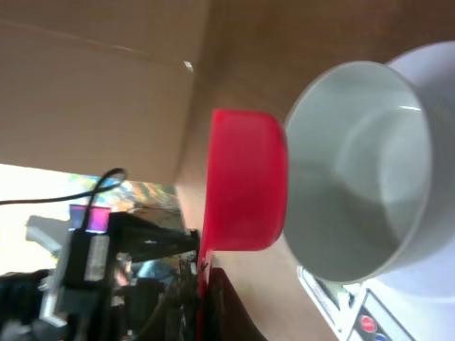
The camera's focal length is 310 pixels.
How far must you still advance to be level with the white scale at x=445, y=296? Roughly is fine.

Estimated 4cm.

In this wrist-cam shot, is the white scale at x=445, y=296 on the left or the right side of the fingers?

Going by the photo, right.

